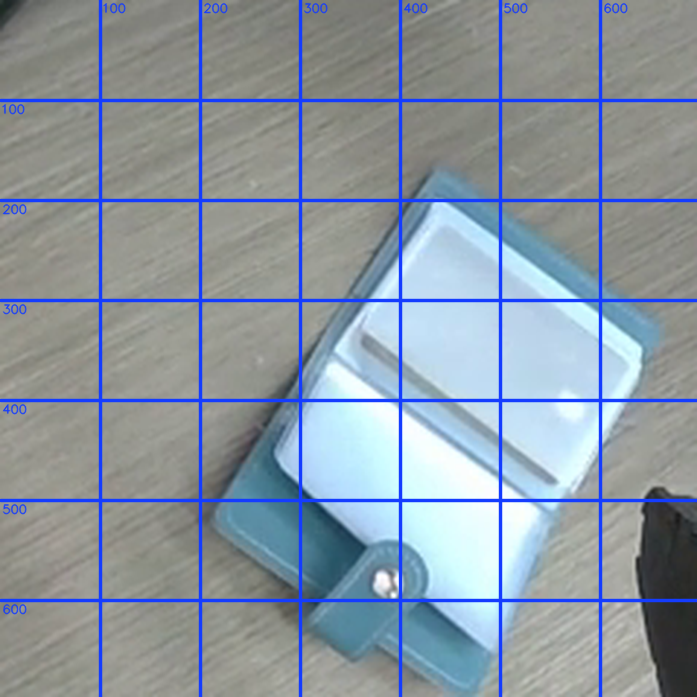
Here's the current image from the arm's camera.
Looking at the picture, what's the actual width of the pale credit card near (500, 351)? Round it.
7 centimetres
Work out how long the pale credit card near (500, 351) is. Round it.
9 centimetres
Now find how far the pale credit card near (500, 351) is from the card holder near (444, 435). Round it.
4 centimetres
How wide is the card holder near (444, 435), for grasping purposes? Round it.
10 centimetres
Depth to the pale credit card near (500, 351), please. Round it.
40 centimetres
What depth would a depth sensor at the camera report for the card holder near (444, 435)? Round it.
39 centimetres
